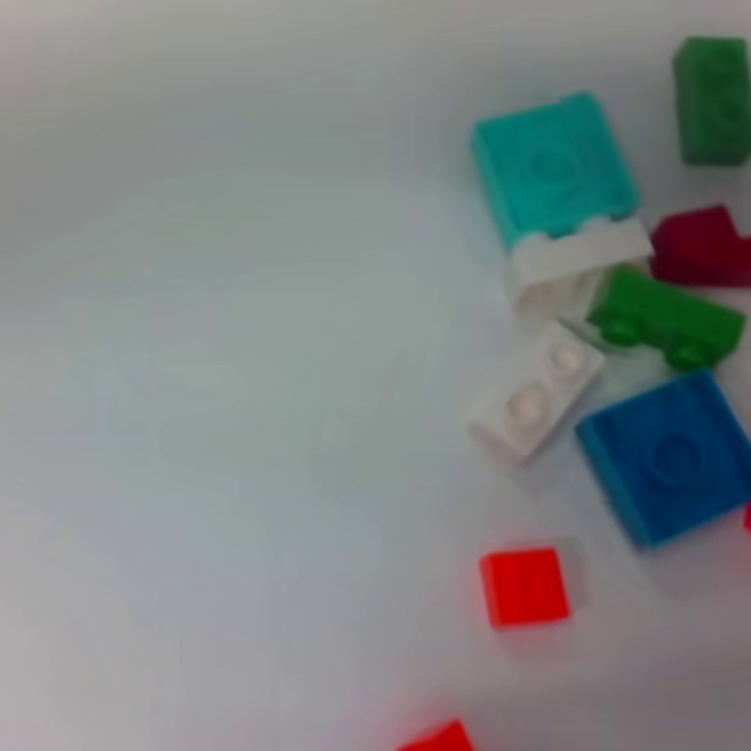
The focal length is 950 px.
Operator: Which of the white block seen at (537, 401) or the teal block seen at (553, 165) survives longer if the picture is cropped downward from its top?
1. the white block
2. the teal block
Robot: 1.
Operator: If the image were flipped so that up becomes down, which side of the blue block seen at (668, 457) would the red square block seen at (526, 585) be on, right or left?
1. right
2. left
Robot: 2.
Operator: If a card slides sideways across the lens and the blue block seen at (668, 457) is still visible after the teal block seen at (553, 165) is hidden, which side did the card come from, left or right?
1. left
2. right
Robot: 1.
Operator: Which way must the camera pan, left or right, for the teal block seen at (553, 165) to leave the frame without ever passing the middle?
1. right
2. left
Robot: 2.
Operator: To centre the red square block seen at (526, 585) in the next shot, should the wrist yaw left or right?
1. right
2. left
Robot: 1.
